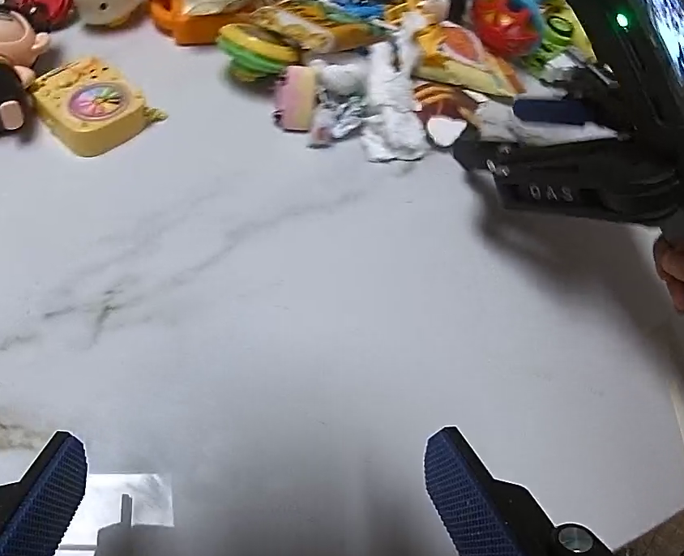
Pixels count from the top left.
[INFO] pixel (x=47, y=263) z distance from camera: 183 mm.
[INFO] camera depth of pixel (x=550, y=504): 189 mm.
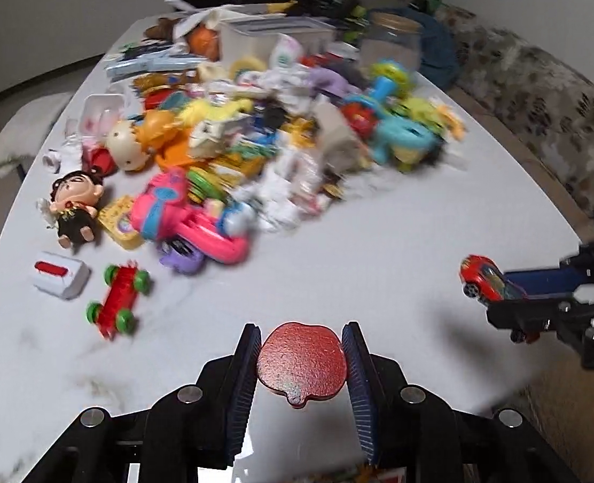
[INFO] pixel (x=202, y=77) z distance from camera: 471 mm.
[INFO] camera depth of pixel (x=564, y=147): 1045 mm.
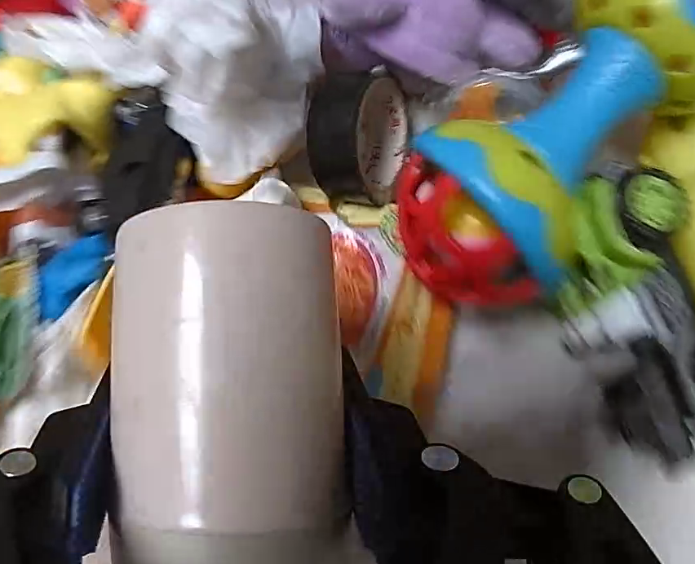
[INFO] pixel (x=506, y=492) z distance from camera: 83 mm.
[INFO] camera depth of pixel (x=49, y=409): 134 mm.
